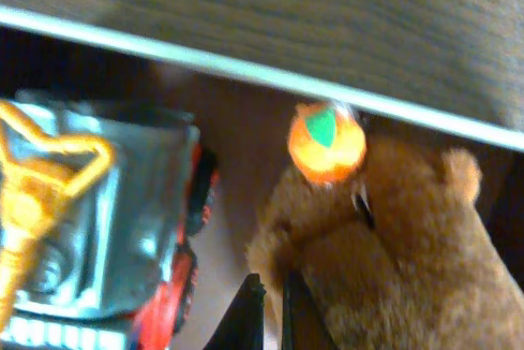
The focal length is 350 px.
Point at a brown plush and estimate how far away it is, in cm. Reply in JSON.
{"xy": [418, 294], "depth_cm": 8.8}
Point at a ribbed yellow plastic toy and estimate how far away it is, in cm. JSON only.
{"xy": [42, 186], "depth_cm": 6.9}
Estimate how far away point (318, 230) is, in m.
0.090
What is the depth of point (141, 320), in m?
0.098
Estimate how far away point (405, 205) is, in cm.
10.2
